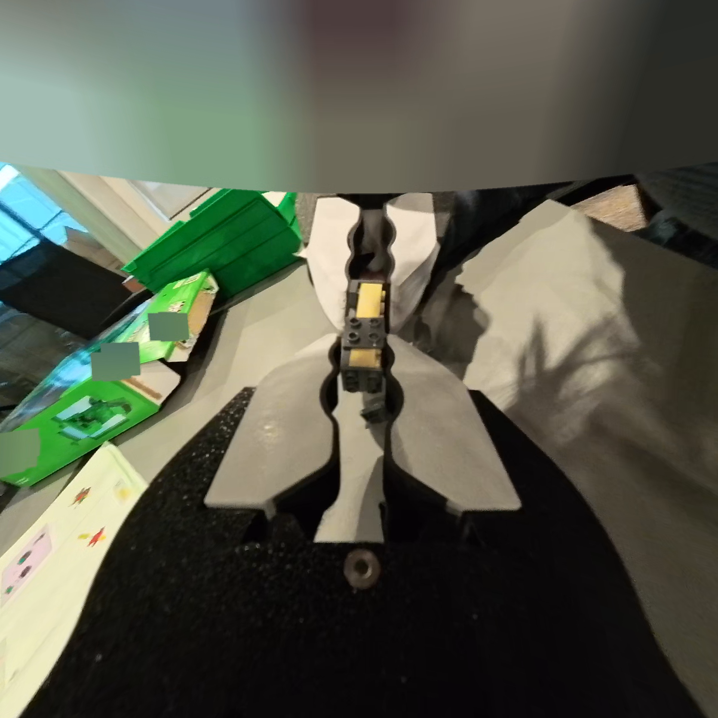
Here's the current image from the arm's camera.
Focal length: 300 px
Q1. Need the camera-distance difference: the spot at pixel (35, 266) minus the spot at pixel (526, 396).
A1. 93.6 centimeters, approximately.

Q2. How far back from the lens is the spot at pixel (186, 271)?
A2. Close to 49.6 centimeters.

Q3. The spot at pixel (257, 277) is how far from the camera?
A3. The depth is 50.8 centimeters.

Q4. Please tell me whether the spot at pixel (382, 521) or the spot at pixel (482, 341) is farther from the camera.
A4. The spot at pixel (482, 341) is further.

